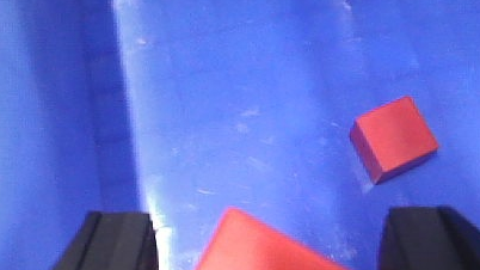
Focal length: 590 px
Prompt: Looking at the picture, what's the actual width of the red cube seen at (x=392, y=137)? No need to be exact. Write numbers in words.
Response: four centimetres

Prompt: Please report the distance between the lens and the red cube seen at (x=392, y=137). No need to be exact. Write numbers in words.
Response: thirty-five centimetres

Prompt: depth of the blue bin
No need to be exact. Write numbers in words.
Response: forty-one centimetres

